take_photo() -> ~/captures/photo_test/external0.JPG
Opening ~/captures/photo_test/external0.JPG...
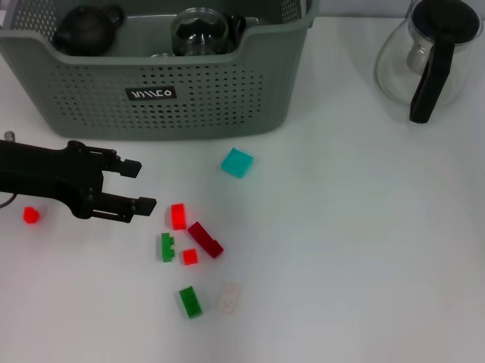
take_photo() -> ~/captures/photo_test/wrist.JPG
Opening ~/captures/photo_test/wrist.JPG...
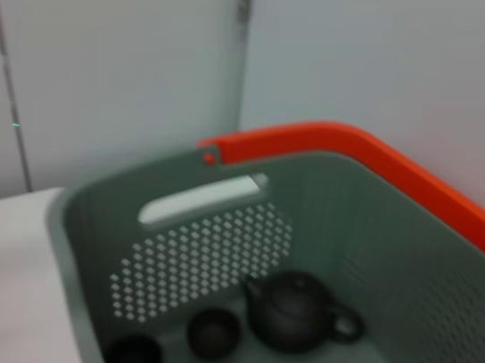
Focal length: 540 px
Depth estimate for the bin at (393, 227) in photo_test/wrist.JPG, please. 16.3 in.
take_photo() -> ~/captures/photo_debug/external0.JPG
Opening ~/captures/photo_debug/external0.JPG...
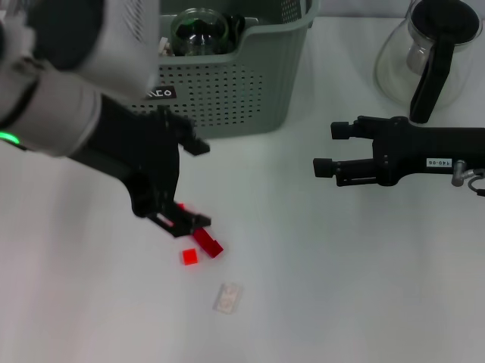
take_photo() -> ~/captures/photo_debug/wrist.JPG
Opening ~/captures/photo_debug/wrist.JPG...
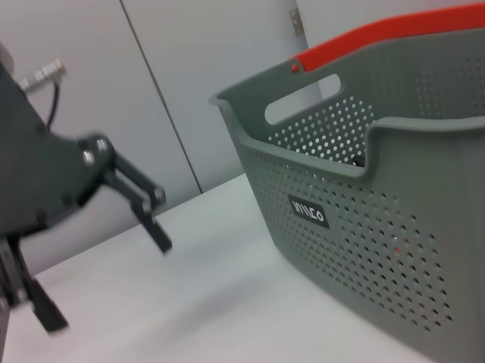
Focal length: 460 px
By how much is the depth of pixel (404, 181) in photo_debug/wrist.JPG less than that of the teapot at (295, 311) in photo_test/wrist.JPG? 8.2 in.
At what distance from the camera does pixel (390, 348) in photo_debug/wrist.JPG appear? 14.1 in.
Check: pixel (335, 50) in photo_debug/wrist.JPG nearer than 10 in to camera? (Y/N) N.
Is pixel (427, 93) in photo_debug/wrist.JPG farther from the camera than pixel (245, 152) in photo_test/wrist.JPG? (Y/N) Y.
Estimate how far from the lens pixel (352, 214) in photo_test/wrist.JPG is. 17.6 in.
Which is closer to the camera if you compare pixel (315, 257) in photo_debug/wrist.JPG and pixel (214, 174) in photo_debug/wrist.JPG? Pixel (315, 257) in photo_debug/wrist.JPG.
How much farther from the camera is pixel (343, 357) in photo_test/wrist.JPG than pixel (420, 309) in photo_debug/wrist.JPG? 6.5 in.
